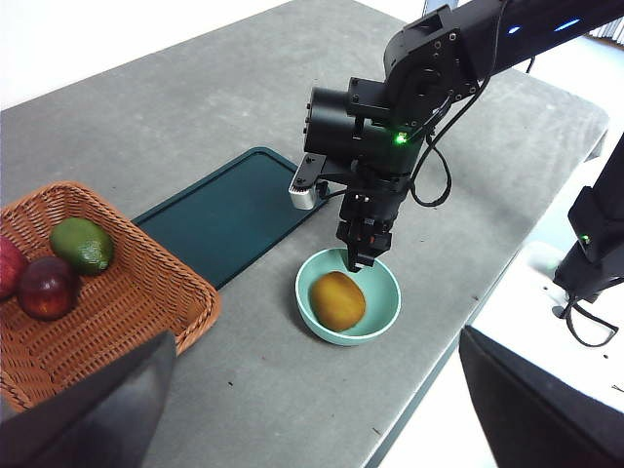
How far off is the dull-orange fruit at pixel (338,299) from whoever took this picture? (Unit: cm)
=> 50.2
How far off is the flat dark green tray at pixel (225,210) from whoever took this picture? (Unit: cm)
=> 63.1
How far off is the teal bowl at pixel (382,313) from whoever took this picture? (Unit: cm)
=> 50.9
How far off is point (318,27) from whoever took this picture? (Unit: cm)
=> 103.4
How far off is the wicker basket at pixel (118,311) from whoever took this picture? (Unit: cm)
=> 50.5
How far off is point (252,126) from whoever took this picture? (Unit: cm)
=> 76.8
